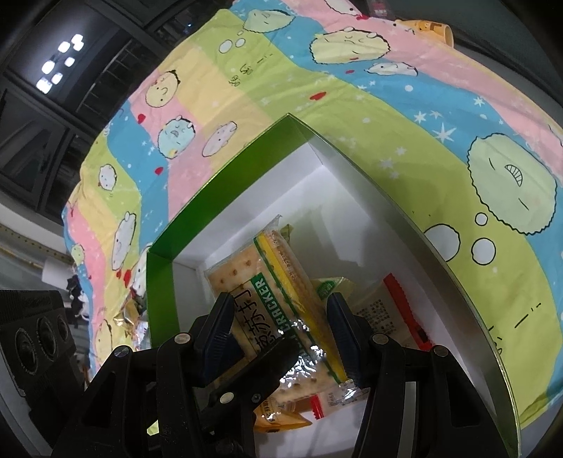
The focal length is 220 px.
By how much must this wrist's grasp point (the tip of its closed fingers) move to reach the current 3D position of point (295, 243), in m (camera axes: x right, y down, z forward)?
(0.013, -0.034, 0.059)

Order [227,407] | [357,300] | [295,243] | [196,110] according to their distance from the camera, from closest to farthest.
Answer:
[227,407]
[357,300]
[295,243]
[196,110]

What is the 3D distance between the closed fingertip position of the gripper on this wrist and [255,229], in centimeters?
10.6

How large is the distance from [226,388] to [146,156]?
55.1cm

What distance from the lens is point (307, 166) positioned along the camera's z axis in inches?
7.79

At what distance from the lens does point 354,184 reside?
0.133 meters

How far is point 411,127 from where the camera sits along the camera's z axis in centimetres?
17.1

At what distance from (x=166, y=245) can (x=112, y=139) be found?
481 millimetres

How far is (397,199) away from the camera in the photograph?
0.158 m

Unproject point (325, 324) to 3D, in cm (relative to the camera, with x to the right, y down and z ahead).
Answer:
(2.5, 4.6, 11.1)

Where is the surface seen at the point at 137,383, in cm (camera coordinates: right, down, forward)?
(-5.3, 5.3, 5.5)

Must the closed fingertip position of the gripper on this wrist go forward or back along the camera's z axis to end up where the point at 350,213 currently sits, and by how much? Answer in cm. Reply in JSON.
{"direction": "forward", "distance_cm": 4.0}

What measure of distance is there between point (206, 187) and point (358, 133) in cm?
16.4

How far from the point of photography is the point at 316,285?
132 mm

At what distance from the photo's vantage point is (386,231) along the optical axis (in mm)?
142

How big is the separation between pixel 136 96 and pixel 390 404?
682mm

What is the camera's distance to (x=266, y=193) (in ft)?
0.678

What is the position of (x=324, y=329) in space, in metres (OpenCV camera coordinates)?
(0.024, 0.048, 0.109)

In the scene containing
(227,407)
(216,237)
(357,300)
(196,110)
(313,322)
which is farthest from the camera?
(196,110)

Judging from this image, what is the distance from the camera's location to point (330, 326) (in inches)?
4.11

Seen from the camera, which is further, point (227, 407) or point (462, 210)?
point (462, 210)

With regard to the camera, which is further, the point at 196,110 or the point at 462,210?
the point at 196,110

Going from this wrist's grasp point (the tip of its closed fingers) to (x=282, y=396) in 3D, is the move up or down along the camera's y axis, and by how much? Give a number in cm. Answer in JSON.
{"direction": "down", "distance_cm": 6.0}

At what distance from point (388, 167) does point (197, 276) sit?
0.237 meters

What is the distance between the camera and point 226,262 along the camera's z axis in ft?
0.422

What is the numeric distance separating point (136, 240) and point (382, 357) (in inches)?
19.37

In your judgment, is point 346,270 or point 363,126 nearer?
point 346,270
